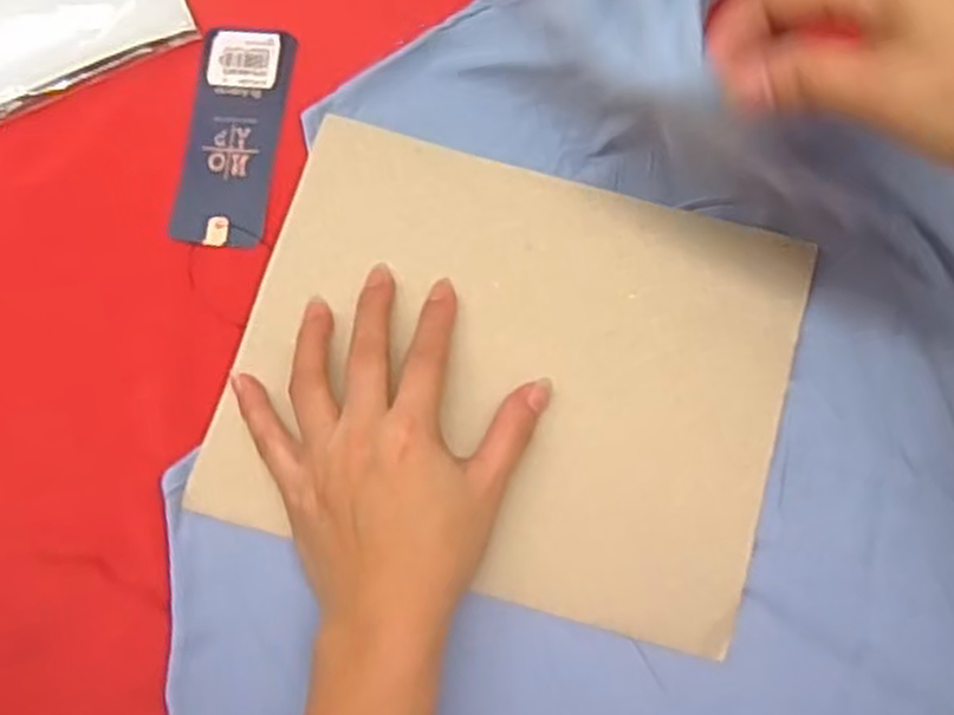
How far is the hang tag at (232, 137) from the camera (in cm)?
45.1
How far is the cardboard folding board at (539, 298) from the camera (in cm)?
41.5
